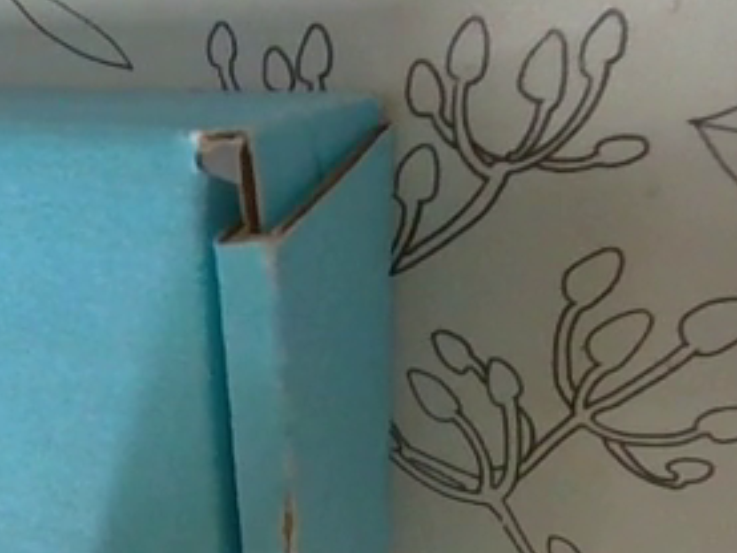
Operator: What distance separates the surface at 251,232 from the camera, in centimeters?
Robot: 6.7 cm.
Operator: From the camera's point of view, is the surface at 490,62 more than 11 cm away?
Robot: No.
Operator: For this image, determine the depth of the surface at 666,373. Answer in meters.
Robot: 0.086 m.
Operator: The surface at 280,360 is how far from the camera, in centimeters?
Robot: 6.8 cm.
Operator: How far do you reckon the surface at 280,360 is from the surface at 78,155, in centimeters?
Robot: 1.9 cm.
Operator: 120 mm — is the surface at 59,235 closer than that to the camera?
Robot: Yes.
